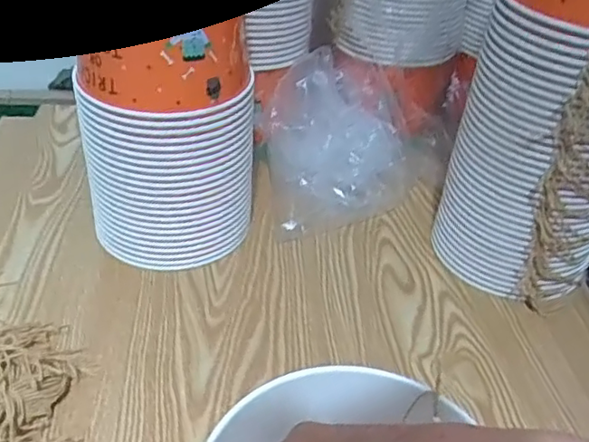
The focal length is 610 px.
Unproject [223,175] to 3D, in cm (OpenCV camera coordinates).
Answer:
(-6.9, -4.4, 59.4)

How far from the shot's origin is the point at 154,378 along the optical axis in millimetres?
513

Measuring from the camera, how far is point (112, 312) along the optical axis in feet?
1.86

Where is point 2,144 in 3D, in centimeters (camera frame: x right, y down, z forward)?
(-37.0, -9.7, 78.0)

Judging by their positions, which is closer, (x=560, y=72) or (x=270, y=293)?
(x=560, y=72)

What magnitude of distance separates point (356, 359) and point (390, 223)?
214 mm

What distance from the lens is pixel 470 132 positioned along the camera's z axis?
59.9 centimetres

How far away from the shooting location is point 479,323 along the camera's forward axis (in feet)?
1.96

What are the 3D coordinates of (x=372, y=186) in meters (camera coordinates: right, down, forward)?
(0.093, -0.041, 0.723)

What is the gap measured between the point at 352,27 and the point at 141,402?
0.49m

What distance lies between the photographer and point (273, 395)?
1.137 feet

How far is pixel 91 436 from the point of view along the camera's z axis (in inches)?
18.27

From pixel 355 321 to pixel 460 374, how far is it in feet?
0.35

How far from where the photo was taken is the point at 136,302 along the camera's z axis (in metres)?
0.58

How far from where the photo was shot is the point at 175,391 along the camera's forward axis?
1.653 ft

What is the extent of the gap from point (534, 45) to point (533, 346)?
279mm

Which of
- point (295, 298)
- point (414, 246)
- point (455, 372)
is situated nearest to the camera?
point (455, 372)

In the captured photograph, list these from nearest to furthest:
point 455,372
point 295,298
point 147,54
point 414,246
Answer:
point 147,54 → point 455,372 → point 295,298 → point 414,246

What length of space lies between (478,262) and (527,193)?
0.11 metres

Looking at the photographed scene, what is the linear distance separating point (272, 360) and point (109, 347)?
142 mm

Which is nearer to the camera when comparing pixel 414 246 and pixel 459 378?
pixel 459 378

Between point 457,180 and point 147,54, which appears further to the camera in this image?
point 457,180

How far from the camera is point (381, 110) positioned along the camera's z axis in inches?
30.75
